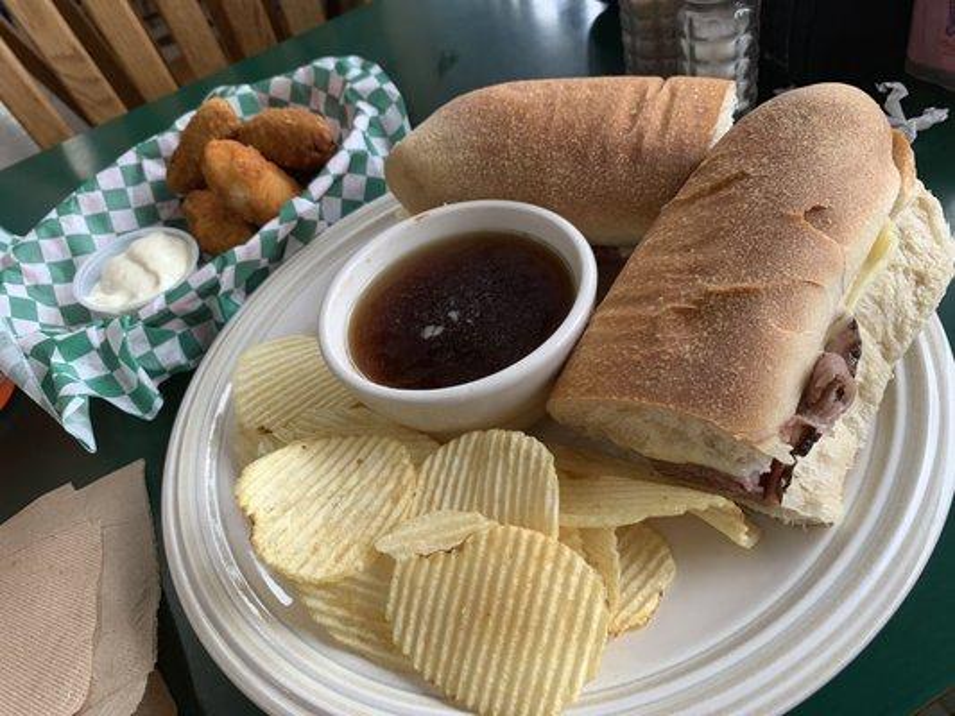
How long is the sesame-free bread roll near column 568, row 149 please? Roughly is fine. Spell it out.
thirteen centimetres
how wide would u say the sandwich top bun near column 739, row 285 is
Roughly is fine. Spell it out.
eight centimetres
How much is the width of the white ramekin near column 499, row 387? Roughly is fine. Spell it out.
nine centimetres
Estimate the ruffled potato chip near column 326, row 503's real width, not how big it looks in the image. Roughly is fine. Spell it out.
four centimetres
Estimate the camera's range to the sandwich top bun near column 739, row 285. Roughly is fine. Spell it out.
thirty-nine centimetres
